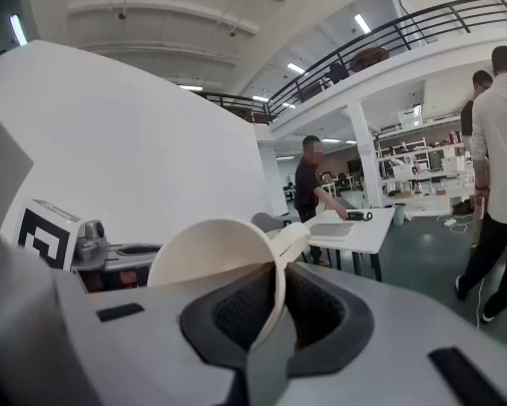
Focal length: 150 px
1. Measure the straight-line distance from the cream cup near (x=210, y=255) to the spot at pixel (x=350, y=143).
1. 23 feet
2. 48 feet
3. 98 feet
1
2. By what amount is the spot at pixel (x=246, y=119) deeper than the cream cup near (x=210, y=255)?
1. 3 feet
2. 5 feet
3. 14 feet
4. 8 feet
3
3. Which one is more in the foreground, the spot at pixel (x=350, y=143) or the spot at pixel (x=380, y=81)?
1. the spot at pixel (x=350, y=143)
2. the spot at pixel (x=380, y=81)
2
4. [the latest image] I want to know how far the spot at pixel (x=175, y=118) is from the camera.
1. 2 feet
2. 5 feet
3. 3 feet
2
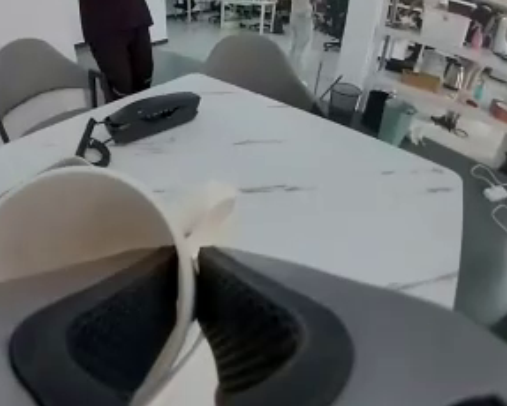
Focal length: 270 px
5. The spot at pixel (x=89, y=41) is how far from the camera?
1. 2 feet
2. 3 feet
2
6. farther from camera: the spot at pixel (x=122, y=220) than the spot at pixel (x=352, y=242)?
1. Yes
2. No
2
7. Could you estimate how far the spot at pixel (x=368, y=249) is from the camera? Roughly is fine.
1 foot
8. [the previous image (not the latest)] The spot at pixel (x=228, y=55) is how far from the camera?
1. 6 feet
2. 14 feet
2
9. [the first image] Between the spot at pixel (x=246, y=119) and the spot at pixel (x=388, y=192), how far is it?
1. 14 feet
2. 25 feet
1
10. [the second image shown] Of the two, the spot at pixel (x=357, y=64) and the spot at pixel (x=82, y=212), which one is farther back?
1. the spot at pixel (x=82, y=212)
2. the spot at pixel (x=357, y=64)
2
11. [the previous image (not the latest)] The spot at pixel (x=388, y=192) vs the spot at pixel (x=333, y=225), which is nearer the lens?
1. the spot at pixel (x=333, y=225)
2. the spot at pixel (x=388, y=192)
1
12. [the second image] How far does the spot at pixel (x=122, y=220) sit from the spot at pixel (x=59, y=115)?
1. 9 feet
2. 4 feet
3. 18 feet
2
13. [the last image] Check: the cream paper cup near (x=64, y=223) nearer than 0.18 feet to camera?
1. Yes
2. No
2
